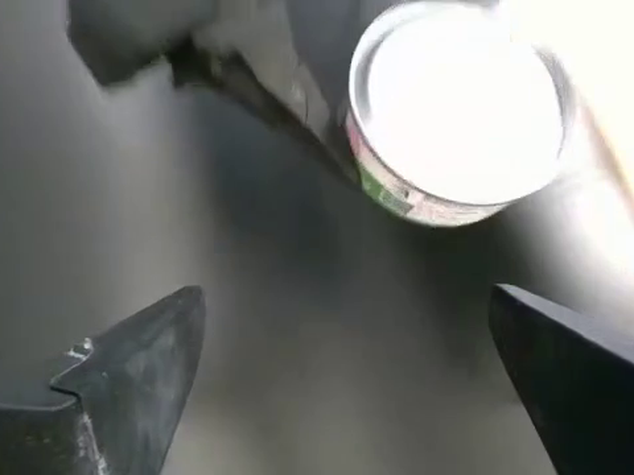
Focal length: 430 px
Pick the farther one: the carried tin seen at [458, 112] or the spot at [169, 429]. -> The carried tin seen at [458, 112] is the more distant one.
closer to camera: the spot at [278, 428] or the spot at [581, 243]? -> The spot at [278, 428] is closest.
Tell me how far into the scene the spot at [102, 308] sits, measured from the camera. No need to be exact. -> The depth is 29 cm.
